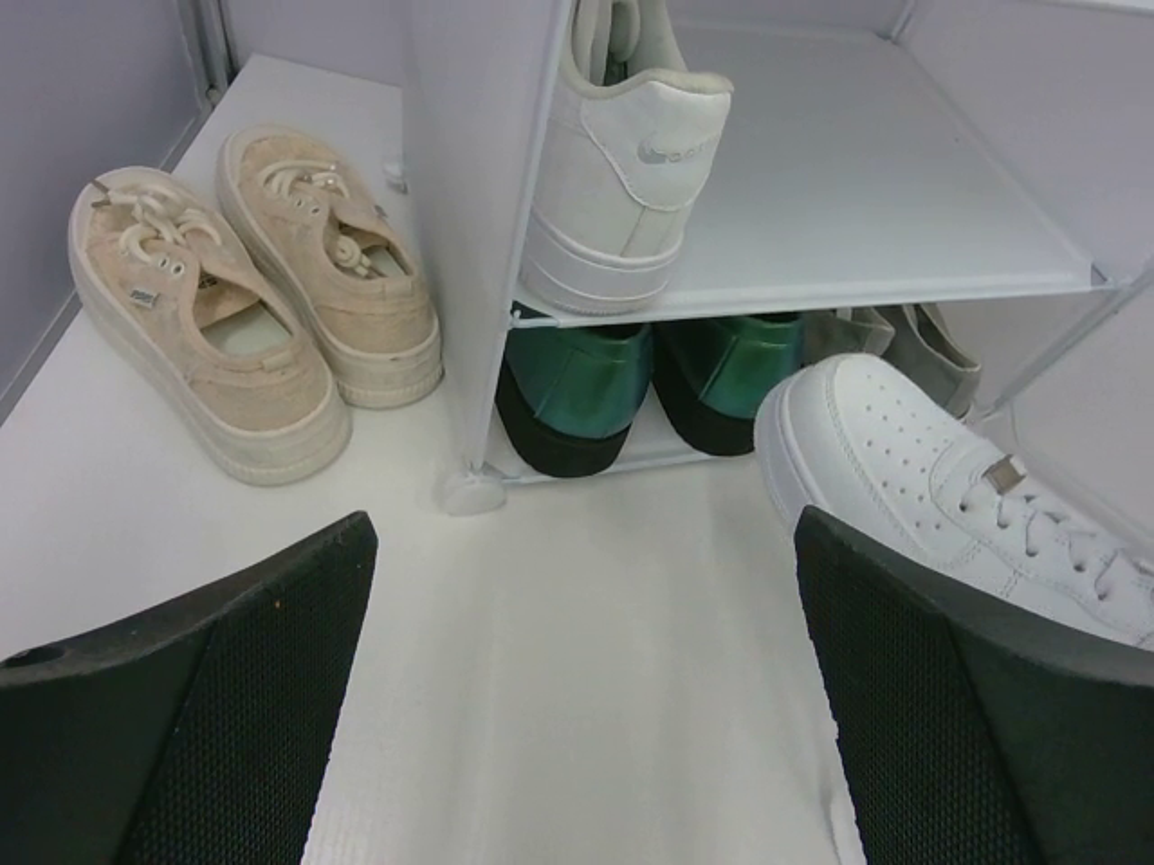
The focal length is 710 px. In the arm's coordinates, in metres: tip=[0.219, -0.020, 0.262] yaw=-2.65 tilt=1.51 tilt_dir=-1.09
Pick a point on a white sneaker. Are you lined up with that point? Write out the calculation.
White sneaker: at (635, 121)
Spot straight below the gripper: (473, 766)
Error right in the picture ≈ 0.019 m
Error up in the picture ≈ 0.167 m
Picture right, in the arm's axes = (cos(yaw), sin(yaw)) = (cos(-2.65), sin(-2.65)) = (-0.882, -0.472)
Picture up, in the arm's axes = (-sin(yaw), cos(yaw)) = (0.472, -0.882)
Move = error right × picture right + error up × picture up = 0.019 × (-0.882, -0.472) + 0.167 × (0.472, -0.882) = (0.062, -0.156) m
Target = tip + move = (0.219, -0.020) + (0.062, -0.156) = (0.281, -0.176) m
Distance to move = √(0.062² + (-0.156)²) = 0.168 m
Lined up (within 0.02 m)? 0.168 ≥ 0.02, so no
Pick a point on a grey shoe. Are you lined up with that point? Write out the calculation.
Grey shoe: at (924, 350)
Spot straight below the gripper: (473, 766)
Error right in the picture ≈ 0.275 m
Error up in the picture ≈ 0.259 m
Picture right, in the arm's axes = (cos(yaw), sin(yaw)) = (cos(-2.65), sin(-2.65)) = (-0.882, -0.472)
Picture up, in the arm's axes = (-sin(yaw), cos(yaw)) = (0.472, -0.882)
Move = error right × picture right + error up × picture up = 0.275 × (-0.882, -0.472) + 0.259 × (0.472, -0.882) = (-0.120, -0.358) m
Target = tip + move = (0.219, -0.020) + (-0.120, -0.358) = (0.099, -0.378) m
Distance to move = √((-0.120)² + (-0.358)²) = 0.378 m
Lined up (within 0.02 m)? 0.378 ≥ 0.02, so no
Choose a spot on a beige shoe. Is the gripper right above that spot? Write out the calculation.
Beige shoe: at (307, 217)
Spot straight below the gripper: (473, 766)
Error right in the picture ≈ -0.137 m
Error up in the picture ≈ 0.291 m
Picture right, in the arm's axes = (cos(yaw), sin(yaw)) = (cos(-2.65), sin(-2.65)) = (-0.882, -0.472)
Picture up, in the arm's axes = (-sin(yaw), cos(yaw)) = (0.472, -0.882)
Move = error right × picture right + error up × picture up = -0.137 × (-0.882, -0.472) + 0.291 × (0.472, -0.882) = (0.258, -0.192) m
Target = tip + move = (0.219, -0.020) + (0.258, -0.192) = (0.477, -0.212) m
Distance to move = √(0.258² + (-0.192)²) = 0.322 m
Lined up (within 0.02 m)? 0.322 ≥ 0.02, so no
